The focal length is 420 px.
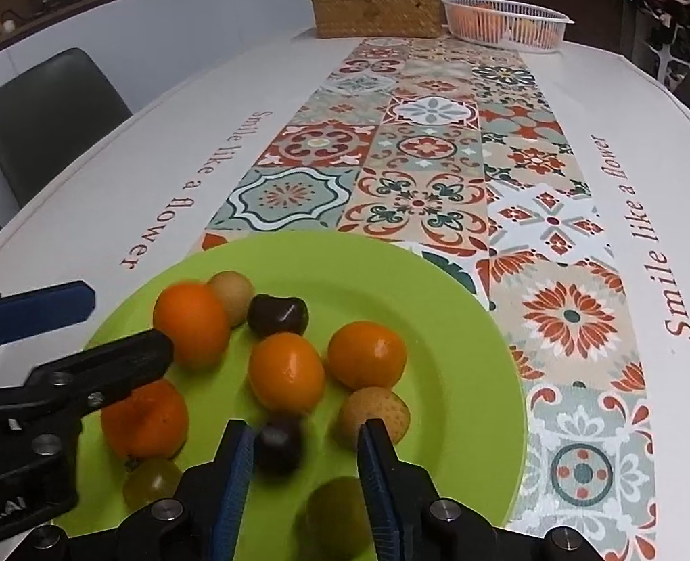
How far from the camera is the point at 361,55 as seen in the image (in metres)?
0.62

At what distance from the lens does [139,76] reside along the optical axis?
109.8 cm

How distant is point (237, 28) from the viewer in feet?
5.23

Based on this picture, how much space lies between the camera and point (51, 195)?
397 millimetres

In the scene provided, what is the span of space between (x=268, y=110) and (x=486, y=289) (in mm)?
355

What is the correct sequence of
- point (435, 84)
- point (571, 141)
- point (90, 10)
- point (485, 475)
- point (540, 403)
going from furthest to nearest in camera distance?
1. point (90, 10)
2. point (435, 84)
3. point (571, 141)
4. point (540, 403)
5. point (485, 475)

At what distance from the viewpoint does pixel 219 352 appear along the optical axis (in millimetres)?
181

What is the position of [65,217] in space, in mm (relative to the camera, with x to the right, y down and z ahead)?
(-278, -70, 350)

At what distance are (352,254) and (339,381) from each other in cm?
7.4

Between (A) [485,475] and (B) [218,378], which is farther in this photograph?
(B) [218,378]

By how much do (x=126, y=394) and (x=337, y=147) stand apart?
306mm

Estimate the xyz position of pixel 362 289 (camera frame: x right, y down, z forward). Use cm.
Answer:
(0.9, 0.5, 21.5)

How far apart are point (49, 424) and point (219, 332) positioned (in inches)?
4.01

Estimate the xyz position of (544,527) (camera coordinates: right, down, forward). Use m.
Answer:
(0.084, 0.096, 0.133)

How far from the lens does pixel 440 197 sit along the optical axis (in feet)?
0.97

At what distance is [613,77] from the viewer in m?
0.56

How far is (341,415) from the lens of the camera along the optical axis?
158mm

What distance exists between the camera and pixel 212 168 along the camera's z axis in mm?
368

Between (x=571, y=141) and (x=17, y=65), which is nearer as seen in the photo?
(x=571, y=141)

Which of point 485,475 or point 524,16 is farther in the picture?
point 524,16

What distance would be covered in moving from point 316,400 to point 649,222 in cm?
29.1

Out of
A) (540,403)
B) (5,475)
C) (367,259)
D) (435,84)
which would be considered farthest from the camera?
(435,84)

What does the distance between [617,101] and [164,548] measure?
0.66m
